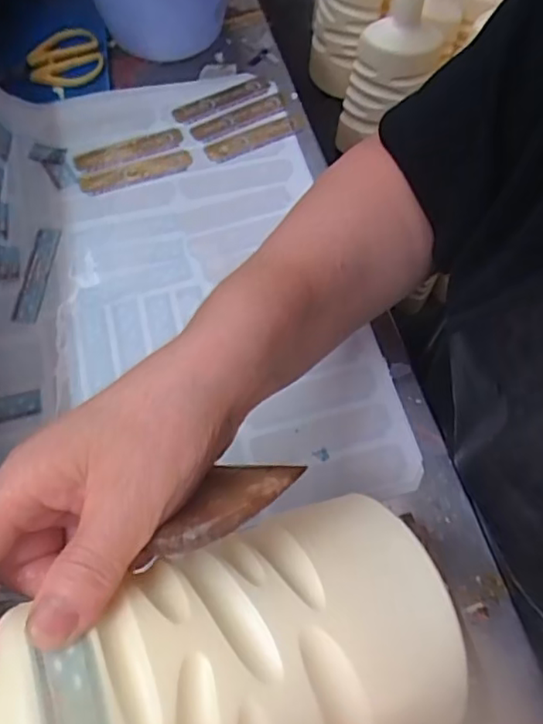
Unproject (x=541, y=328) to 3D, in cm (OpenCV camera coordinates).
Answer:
(11.8, -1.5, 26.9)

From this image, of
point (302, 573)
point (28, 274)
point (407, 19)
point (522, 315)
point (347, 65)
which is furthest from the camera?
point (347, 65)

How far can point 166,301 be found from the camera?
0.46 metres

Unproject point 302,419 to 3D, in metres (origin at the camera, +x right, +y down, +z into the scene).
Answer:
(0.021, 0.039, 0.417)

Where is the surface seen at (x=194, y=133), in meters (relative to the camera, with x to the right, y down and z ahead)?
(-0.067, -0.200, 0.537)

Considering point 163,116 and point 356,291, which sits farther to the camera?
point 163,116

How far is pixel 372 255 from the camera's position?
1.077ft

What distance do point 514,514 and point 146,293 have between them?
0.29 meters

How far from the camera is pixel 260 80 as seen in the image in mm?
568

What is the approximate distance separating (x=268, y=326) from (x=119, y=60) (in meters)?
0.42

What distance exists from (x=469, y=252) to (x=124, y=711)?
254 millimetres

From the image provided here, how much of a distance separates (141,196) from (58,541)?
0.32 meters

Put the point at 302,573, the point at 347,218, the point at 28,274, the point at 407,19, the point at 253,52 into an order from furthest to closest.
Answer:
1. the point at 407,19
2. the point at 253,52
3. the point at 28,274
4. the point at 347,218
5. the point at 302,573

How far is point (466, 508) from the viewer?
0.39 meters

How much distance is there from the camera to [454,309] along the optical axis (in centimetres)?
33.2

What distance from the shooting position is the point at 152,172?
1.678 ft

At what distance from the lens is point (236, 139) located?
53.3 centimetres

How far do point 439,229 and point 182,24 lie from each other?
0.34m

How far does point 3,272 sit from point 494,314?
0.35 meters

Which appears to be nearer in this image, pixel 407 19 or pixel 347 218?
pixel 347 218

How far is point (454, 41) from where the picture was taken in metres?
0.78

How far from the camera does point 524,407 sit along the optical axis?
0.914 ft
